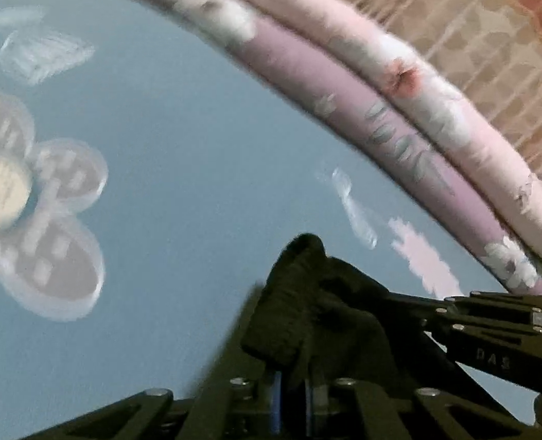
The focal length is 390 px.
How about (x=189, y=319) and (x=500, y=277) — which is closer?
(x=189, y=319)

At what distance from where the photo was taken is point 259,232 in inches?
11.49

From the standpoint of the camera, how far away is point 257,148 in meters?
0.40

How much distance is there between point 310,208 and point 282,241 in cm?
8.1

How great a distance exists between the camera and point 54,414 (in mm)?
119

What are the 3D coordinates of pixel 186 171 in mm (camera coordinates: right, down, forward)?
(-66, -39, 293)

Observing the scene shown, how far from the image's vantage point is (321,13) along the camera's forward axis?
2.042 ft

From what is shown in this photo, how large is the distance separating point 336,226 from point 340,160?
19.3cm

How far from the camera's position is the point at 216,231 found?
0.26 meters

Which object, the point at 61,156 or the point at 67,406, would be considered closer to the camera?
the point at 67,406

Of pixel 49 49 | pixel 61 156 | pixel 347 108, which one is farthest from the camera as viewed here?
pixel 347 108

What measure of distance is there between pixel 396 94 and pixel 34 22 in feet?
1.90

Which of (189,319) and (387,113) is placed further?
(387,113)

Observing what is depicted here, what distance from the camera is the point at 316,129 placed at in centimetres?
58.8

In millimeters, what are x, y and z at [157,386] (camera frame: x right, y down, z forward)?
(-52, 73, 156)

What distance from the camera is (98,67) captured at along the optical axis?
33.4cm

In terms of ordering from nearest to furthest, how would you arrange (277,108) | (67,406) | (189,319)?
1. (67,406)
2. (189,319)
3. (277,108)

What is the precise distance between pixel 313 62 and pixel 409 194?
0.29 meters

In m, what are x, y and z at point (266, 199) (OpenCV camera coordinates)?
(-0.004, -0.018, 0.333)

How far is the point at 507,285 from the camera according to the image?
69.2 cm

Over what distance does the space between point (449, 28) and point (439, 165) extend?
5.090 ft

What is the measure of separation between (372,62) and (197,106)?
38.5 cm

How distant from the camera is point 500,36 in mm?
1639
